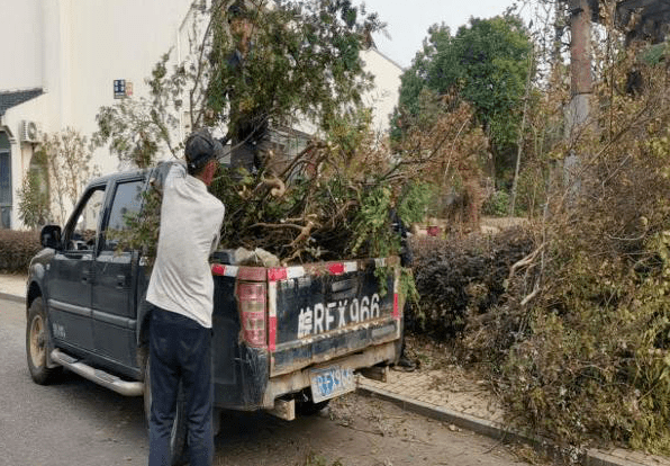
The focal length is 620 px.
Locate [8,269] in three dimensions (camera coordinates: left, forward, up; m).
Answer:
(7.46, 14.13, -0.83)

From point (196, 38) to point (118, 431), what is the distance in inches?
135

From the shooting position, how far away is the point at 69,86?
18.2 metres

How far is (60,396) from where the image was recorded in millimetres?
5836

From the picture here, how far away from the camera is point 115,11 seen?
17.4 m

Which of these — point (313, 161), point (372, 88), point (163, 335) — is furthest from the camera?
point (372, 88)

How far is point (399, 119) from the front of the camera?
22.1 ft

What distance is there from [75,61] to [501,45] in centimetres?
2013

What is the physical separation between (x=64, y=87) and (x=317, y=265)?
16.5m

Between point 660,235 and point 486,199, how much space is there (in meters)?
9.95

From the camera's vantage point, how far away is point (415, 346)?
7.12 m

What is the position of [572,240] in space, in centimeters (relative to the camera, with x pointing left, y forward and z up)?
(-208, 539, -6)

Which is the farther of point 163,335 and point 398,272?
point 398,272

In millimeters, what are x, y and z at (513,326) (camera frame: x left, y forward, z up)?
(-1645, 5694, -867)

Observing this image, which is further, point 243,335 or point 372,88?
point 372,88

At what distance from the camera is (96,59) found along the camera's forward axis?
1783 centimetres

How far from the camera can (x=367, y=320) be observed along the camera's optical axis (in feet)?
15.1

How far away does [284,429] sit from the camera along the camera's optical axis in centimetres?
502

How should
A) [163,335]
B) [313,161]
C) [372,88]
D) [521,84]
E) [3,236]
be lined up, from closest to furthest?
[163,335] → [313,161] → [372,88] → [3,236] → [521,84]

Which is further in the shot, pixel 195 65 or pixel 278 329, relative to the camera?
pixel 195 65

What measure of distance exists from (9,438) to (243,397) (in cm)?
229

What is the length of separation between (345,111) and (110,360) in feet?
9.40

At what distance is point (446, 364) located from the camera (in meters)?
6.48
